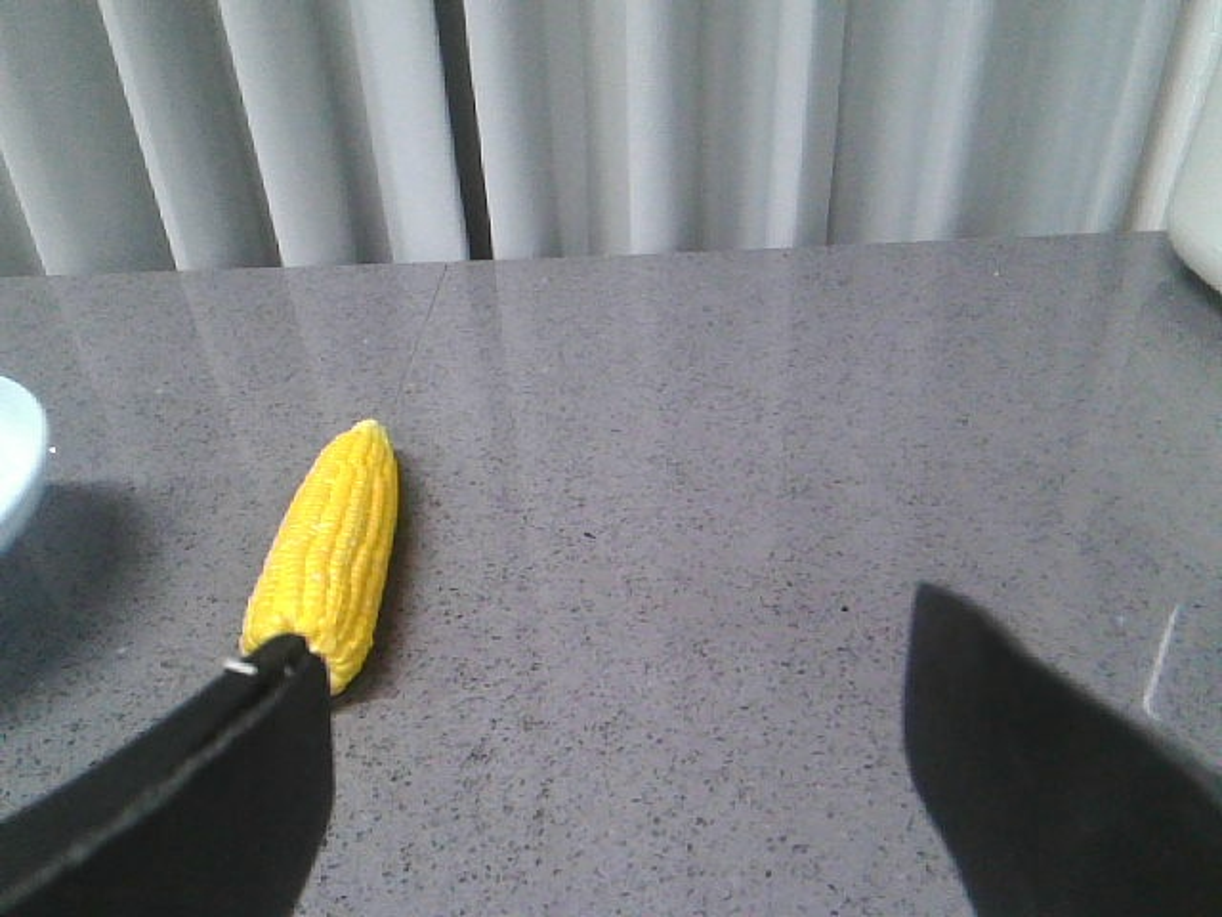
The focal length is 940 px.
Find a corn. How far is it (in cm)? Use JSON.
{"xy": [319, 583], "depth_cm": 36.9}
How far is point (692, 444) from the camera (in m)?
0.53
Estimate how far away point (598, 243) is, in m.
0.79
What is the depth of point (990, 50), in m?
0.69
